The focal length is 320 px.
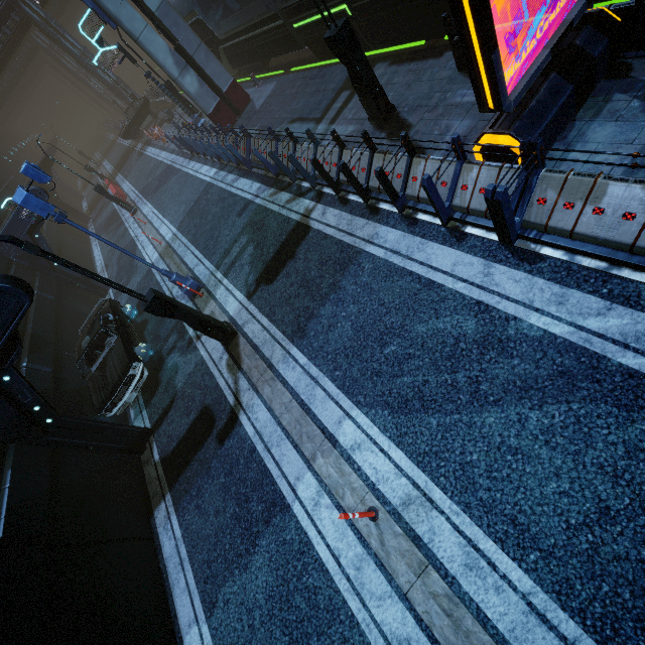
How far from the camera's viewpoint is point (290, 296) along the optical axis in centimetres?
850

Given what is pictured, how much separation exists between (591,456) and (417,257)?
4.19 metres

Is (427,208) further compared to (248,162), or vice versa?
(248,162)

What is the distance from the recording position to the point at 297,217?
9.77m

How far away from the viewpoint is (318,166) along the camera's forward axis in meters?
8.22

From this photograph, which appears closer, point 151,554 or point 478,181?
point 478,181

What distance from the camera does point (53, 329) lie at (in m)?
12.6

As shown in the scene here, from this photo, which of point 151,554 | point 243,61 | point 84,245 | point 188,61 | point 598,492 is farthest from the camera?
point 84,245

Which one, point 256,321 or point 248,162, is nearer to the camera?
point 256,321

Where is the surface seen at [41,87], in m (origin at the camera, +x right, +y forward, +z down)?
(-68.75, 79.00, -57.65)

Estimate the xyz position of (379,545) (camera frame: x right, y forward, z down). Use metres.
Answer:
(0.86, 4.90, 3.39)

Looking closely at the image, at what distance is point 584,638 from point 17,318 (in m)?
10.1

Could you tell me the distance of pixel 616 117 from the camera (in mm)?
5320

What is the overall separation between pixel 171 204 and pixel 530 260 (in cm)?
1787

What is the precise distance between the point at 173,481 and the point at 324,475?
481cm

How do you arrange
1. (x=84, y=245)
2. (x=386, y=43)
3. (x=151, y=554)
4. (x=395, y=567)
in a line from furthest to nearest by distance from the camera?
1. (x=84, y=245)
2. (x=386, y=43)
3. (x=151, y=554)
4. (x=395, y=567)

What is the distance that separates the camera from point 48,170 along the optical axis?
90.4 feet

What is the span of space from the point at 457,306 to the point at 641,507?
3.34m

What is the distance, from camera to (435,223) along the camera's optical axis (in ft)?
21.7

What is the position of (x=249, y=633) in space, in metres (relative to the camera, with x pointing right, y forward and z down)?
(-1.27, 5.59, 5.39)

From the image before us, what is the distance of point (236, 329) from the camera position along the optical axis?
937cm

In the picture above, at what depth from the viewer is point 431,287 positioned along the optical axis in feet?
20.1

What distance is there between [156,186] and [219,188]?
943 cm
